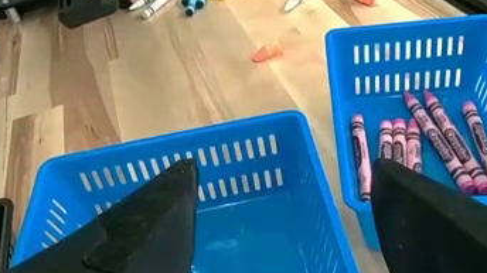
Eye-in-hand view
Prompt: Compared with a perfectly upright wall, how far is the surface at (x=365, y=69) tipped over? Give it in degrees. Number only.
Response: 9

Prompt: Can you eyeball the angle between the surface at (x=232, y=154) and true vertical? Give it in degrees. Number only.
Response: 11

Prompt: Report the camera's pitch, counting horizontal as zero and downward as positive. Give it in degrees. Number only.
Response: 44

